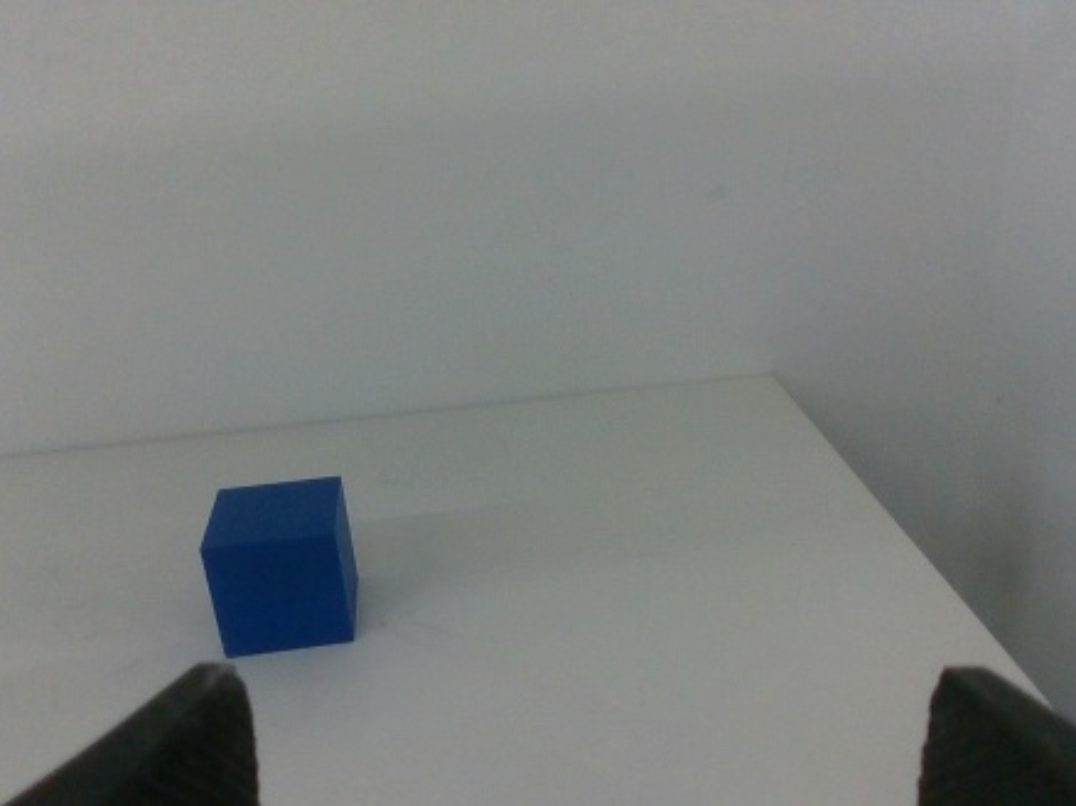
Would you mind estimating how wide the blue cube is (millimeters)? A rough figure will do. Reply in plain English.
Close to 55 mm.
